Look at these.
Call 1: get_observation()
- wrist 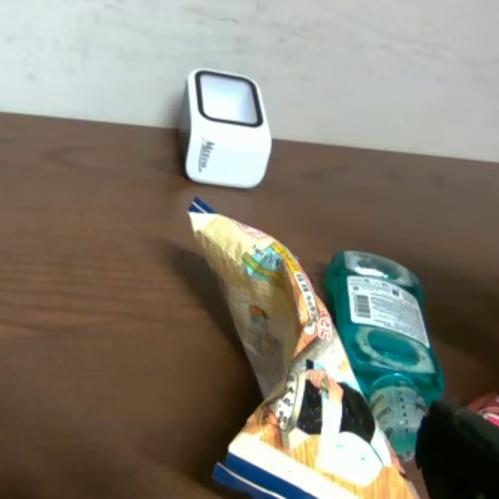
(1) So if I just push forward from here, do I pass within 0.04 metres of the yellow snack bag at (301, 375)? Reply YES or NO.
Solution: NO.
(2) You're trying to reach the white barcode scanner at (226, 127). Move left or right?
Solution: Should be right.
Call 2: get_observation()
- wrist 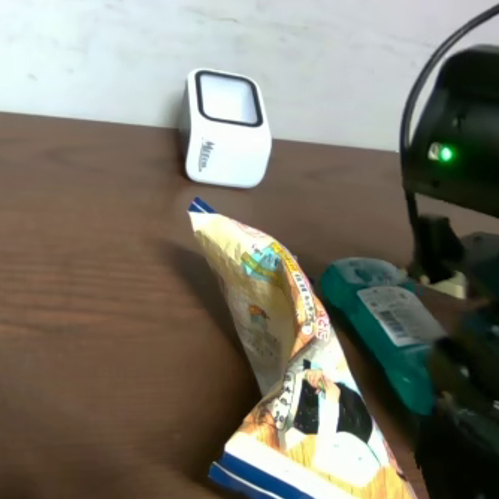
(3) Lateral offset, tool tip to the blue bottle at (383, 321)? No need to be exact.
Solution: Maybe 0.14 metres right.
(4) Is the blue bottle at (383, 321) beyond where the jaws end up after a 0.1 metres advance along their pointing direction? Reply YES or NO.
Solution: YES.
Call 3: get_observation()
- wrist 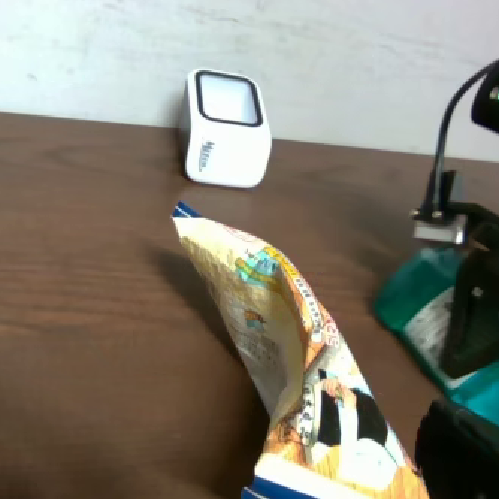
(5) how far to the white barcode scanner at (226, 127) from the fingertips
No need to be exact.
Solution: 0.43 metres in a straight line.
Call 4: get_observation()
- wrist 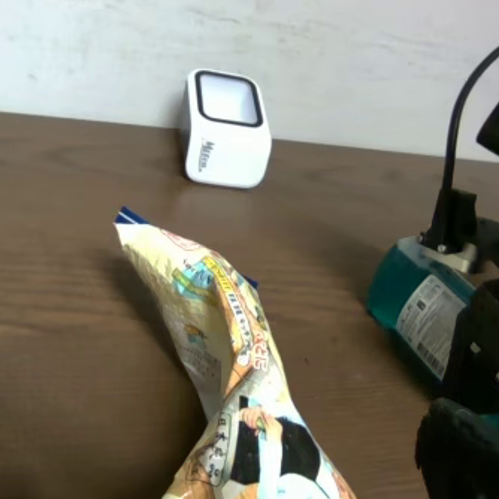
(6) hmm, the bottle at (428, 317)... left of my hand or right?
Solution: right
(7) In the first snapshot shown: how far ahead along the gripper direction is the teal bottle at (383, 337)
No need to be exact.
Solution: 0.20 metres ahead.
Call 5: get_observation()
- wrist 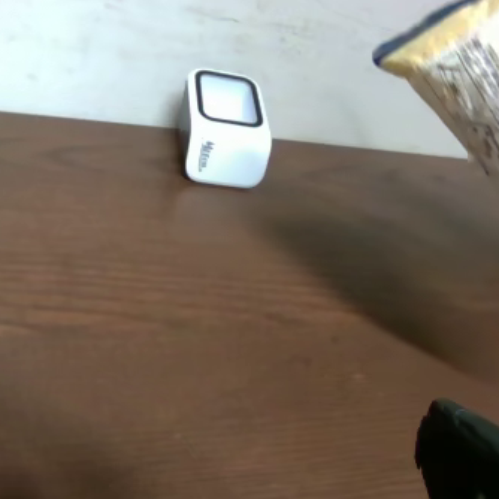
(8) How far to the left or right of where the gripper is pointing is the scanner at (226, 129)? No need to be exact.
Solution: About 0.04 metres right.
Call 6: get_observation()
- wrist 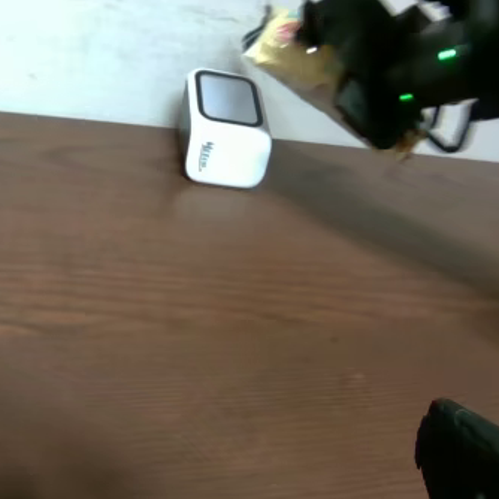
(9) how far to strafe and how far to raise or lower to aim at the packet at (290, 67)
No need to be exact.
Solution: Move 0.09 metres right and 0.03 metres up to align with the packet at (290, 67).
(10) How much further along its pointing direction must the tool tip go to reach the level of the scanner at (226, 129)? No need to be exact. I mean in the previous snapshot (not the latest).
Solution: Roughly 0.43 metres.
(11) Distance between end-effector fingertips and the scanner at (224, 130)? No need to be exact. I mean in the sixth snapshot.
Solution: The fingertips are 0.43 metres from the scanner at (224, 130).
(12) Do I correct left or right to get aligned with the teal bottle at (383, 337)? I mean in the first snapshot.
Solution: Pretty sure it's right.
